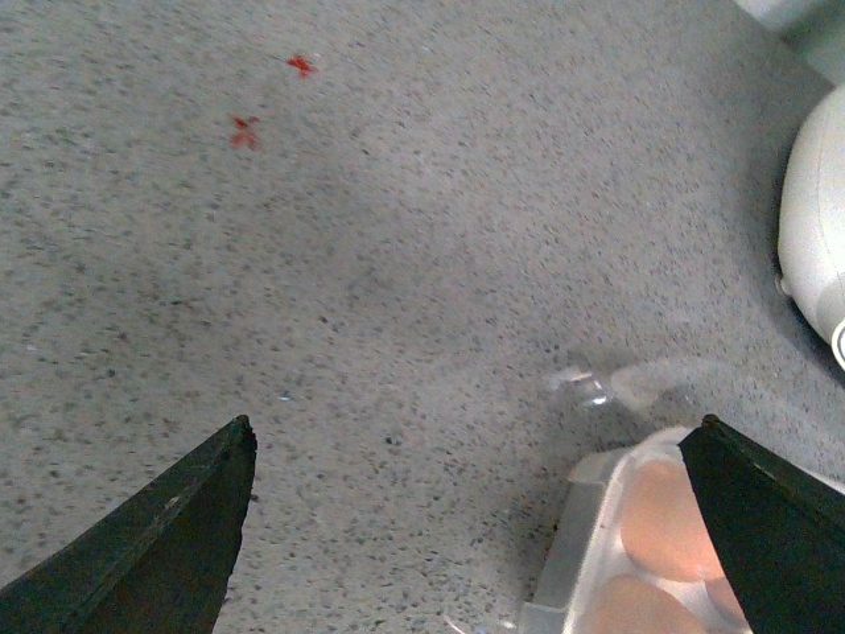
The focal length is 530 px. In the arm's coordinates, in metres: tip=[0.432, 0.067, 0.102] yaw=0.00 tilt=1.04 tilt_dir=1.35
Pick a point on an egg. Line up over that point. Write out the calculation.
Egg: pixel (629, 606)
Where the gripper would land: (338, 505)
Offset right in the picture ≈ 0.089 m
Offset up in the picture ≈ -0.030 m
Picture right, in the arm's axes = (cos(yaw), sin(yaw)) = (cos(0.00), sin(0.00)) = (1.000, 0.000)
Picture up, in the arm's axes = (-sin(yaw), cos(yaw)) = (0.000, 1.000)
Move = offset right × picture right + offset up × picture up = 0.089 × (1.000, 0.000) + (-0.030) × (0.000, 1.000) = (0.089, -0.030) m
Goal = tip + move = (0.432, 0.067) + (0.089, -0.030) = (0.521, 0.037) m
Length of the move = √(0.089² + (-0.030)²) = 0.094 m
Lined up already (within 0.02 m)? 0.094 ≥ 0.02, so no
